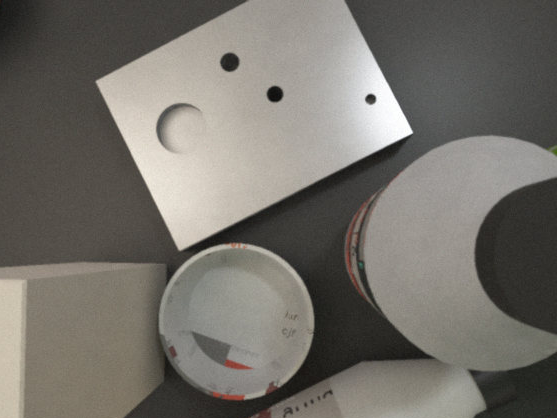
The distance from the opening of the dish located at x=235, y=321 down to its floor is 28 mm.
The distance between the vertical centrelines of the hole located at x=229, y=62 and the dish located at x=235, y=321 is 117 mm.
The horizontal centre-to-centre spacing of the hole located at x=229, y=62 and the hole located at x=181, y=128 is 37 mm.
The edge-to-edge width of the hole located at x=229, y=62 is 9 mm.
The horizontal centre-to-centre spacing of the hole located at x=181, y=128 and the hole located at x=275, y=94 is 45 mm.
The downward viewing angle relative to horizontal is 85 degrees.
